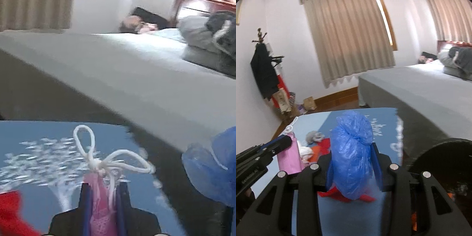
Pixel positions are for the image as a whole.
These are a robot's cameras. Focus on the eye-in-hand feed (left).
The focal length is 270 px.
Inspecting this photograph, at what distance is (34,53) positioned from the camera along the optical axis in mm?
1219

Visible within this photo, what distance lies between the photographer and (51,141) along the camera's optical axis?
45.2 cm

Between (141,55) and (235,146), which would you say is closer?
(235,146)

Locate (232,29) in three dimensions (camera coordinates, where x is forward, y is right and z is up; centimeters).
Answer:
(135.2, 66.4, 50.8)

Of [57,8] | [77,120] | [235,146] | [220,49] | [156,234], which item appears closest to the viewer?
[156,234]

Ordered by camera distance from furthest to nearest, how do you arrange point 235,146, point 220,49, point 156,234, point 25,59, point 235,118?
point 220,49 > point 25,59 > point 235,118 > point 235,146 > point 156,234

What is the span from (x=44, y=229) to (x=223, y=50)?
1.462 metres

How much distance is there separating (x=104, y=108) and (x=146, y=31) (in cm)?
212.7

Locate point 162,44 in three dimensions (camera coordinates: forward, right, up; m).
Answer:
(2.088, 0.371, 0.607)

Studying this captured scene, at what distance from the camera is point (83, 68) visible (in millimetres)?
1063

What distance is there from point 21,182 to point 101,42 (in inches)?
57.79

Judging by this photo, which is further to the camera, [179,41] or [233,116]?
[179,41]

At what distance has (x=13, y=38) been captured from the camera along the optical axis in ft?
4.666

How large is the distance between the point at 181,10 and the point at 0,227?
2.900 m

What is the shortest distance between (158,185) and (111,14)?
2.723 m

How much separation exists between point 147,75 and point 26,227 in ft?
3.141

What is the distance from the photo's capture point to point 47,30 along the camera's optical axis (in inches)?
87.53

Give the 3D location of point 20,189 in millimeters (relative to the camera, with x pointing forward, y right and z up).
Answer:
(331, -132, -98)

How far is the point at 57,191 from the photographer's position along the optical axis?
0.344 metres

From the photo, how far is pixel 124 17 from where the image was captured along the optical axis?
2.969 m

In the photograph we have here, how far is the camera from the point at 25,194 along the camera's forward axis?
1.064 ft

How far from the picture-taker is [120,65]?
1.227m
